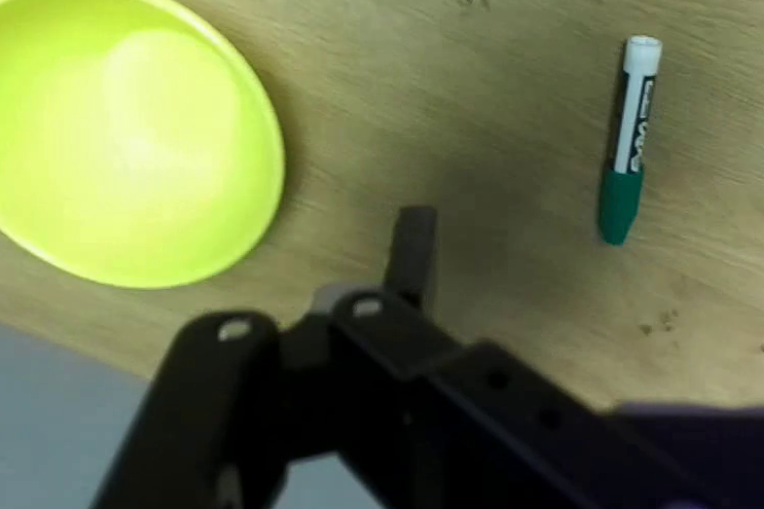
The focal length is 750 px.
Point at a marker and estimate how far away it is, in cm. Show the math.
Pixel: (623, 172)
Edge pixels: (612, 244), (644, 36)
Span in pixels = √((644 - 612)² + (244 - 36)²) = 210 px
True span ≈ 12.6 cm
Depth = focal length · true span / span in pixels = 750 · 12.6 / 210 = 45.0 cm
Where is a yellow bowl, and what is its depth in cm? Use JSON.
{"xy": [107, 123], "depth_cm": 43.8}
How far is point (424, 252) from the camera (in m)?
0.14
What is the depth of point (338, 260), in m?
0.48
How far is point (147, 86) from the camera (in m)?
0.43
